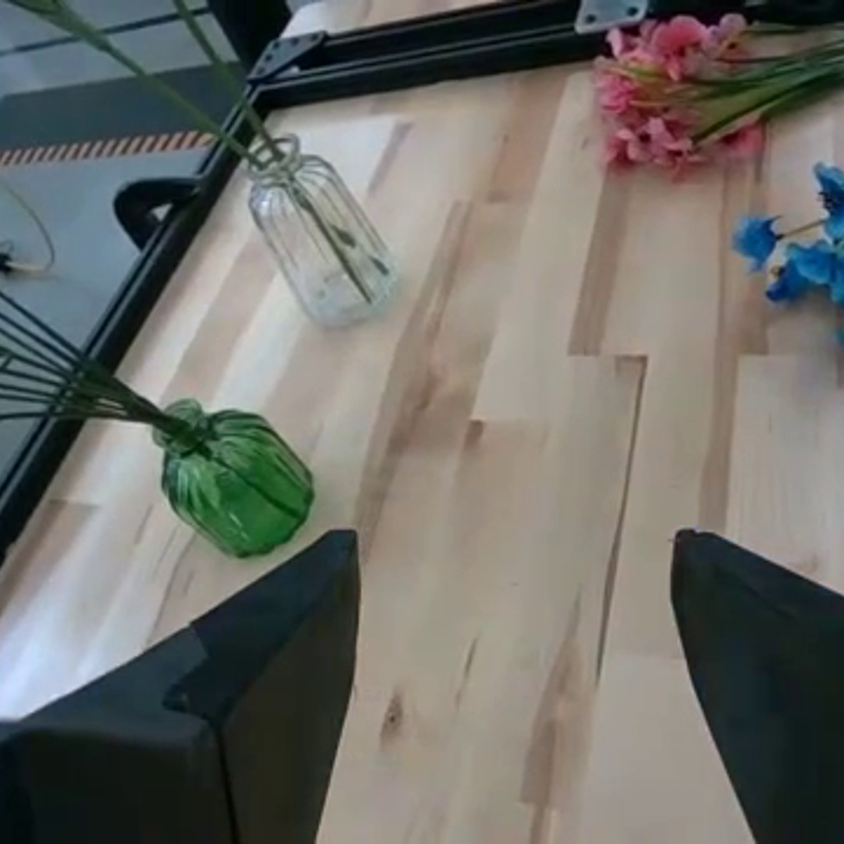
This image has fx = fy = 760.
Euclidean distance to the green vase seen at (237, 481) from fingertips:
28.0 cm
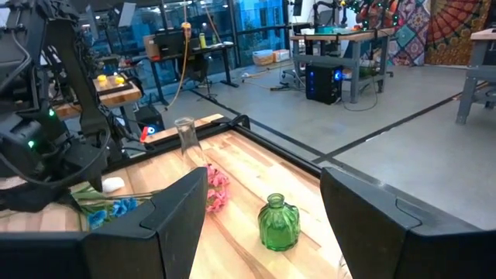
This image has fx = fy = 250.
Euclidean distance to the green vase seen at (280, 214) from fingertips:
28.5 cm
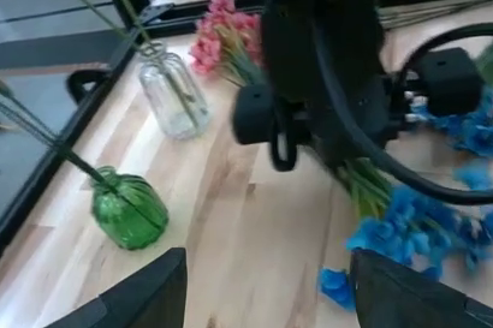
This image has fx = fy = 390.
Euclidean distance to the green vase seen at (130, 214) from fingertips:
28.1 cm
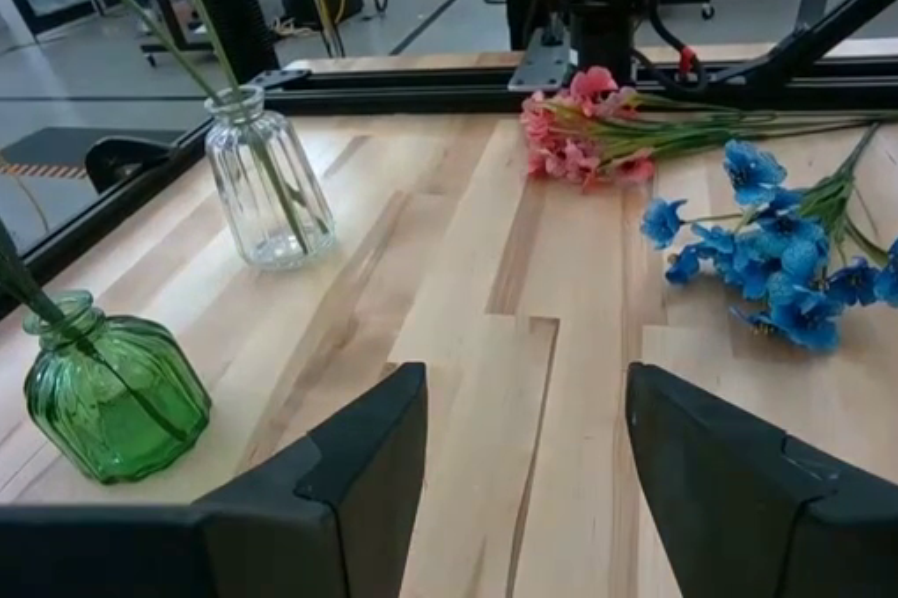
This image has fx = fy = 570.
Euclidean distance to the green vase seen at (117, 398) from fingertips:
21.4 cm
